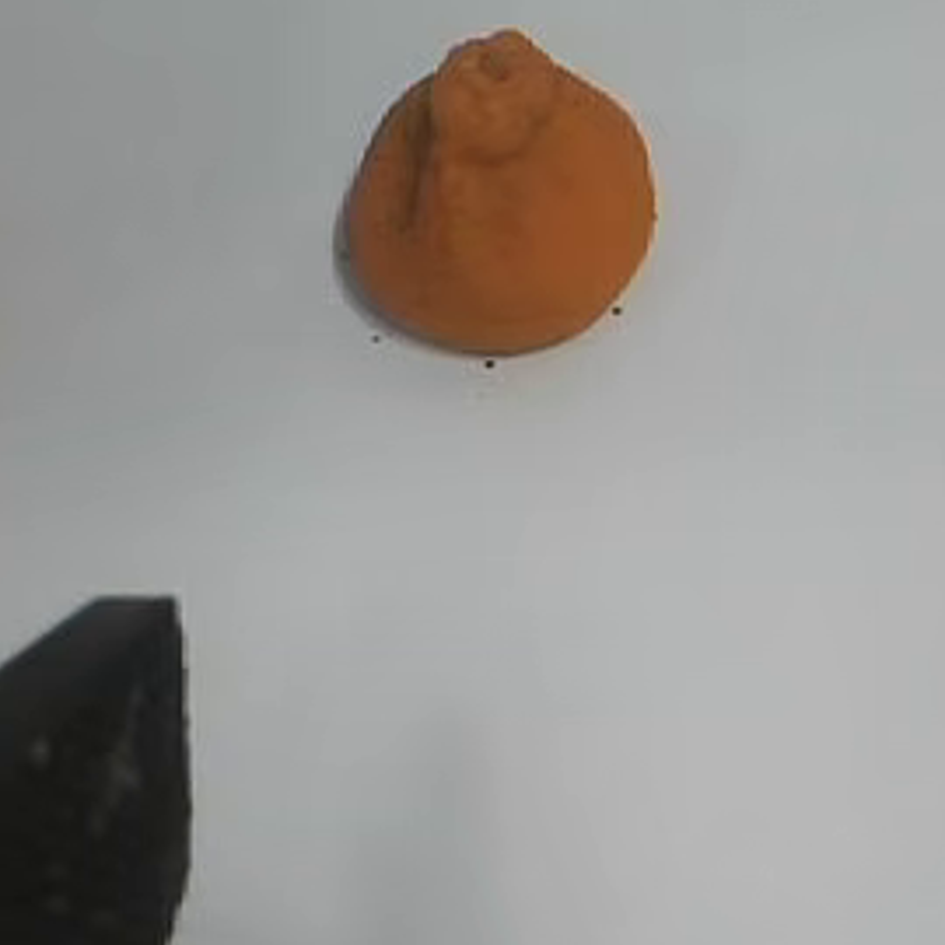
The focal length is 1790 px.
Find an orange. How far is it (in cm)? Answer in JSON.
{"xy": [495, 201], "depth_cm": 45.5}
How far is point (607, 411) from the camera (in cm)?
46.0
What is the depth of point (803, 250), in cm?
49.7
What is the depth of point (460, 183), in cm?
45.3
